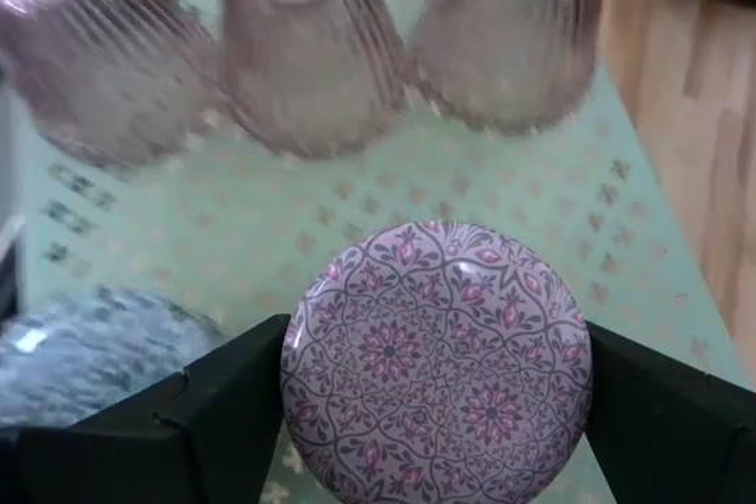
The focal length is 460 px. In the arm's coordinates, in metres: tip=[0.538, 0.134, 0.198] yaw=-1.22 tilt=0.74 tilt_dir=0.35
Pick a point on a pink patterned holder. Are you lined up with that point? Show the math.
Pink patterned holder: pixel (436, 360)
Spot straight below the gripper: (429, 335)
Error right in the image ≈ -0.002 m
Error up in the image ≈ -0.010 m
Image right, in the arm's axes = (cos(yaw), sin(yaw)) = (cos(-1.22), sin(-1.22)) = (0.344, -0.939)
Image up, in the arm's axes = (-sin(yaw), cos(yaw)) = (0.939, 0.344)
Move = error right · image right + error up · image up = -0.002 · (0.344, -0.939) + (-0.010) · (0.939, 0.344) = (-0.010, -0.002) m
Target = tip + move = (0.538, 0.134) + (-0.010, -0.002) = (0.528, 0.132) m
Length of the move = √((-0.010)² + (-0.002)²) = 0.010 m
Lined up (within 0.02 m)? 0.010 < 0.02, so yes
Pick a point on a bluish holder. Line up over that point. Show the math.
Bluish holder: pixel (69, 356)
Spot straight below the gripper: (429, 335)
Error right in the image ≈ -0.080 m
Error up in the image ≈ -0.007 m
Image right, in the arm's axes = (cos(yaw), sin(yaw)) = (cos(-1.22), sin(-1.22)) = (0.344, -0.939)
Image up, in the arm's axes = (-sin(yaw), cos(yaw)) = (0.939, 0.344)
Move = error right · image right + error up · image up = -0.080 · (0.344, -0.939) + (-0.007) · (0.939, 0.344) = (-0.034, 0.073) m
Target = tip + move = (0.538, 0.134) + (-0.034, 0.073) = (0.504, 0.207) m
Length of the move = √((-0.034)² + 0.073²) = 0.081 m
Already lined up (within 0.02 m)? 0.081 ≥ 0.02, so no
